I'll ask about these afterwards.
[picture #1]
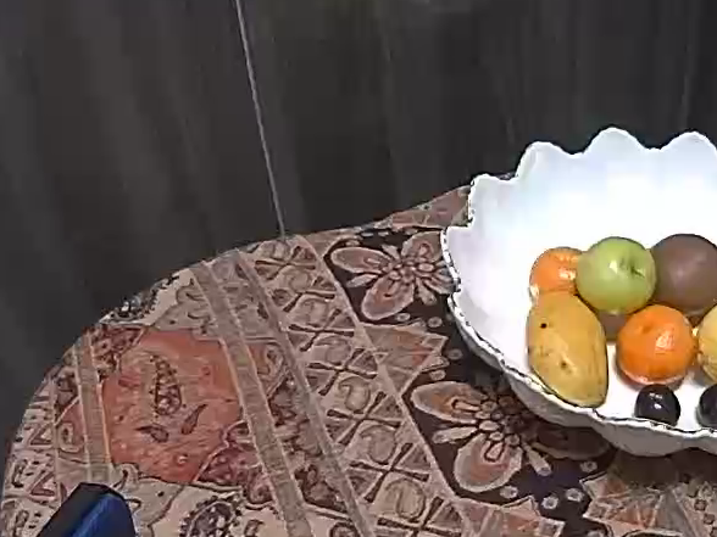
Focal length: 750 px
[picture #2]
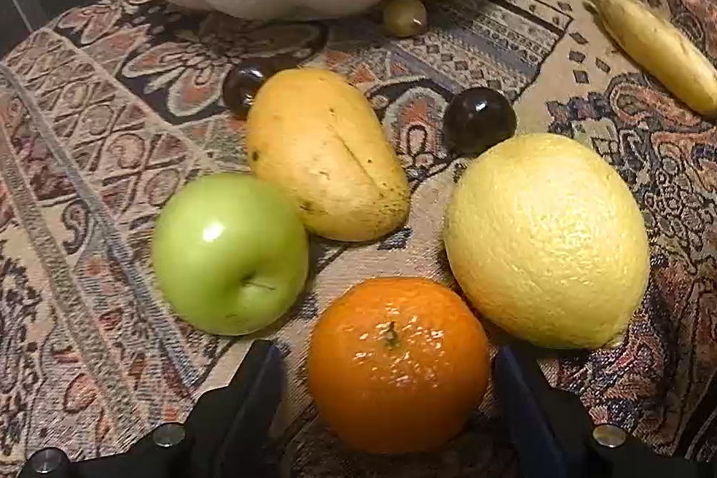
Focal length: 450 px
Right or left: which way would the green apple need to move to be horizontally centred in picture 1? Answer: left
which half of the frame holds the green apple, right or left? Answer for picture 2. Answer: left
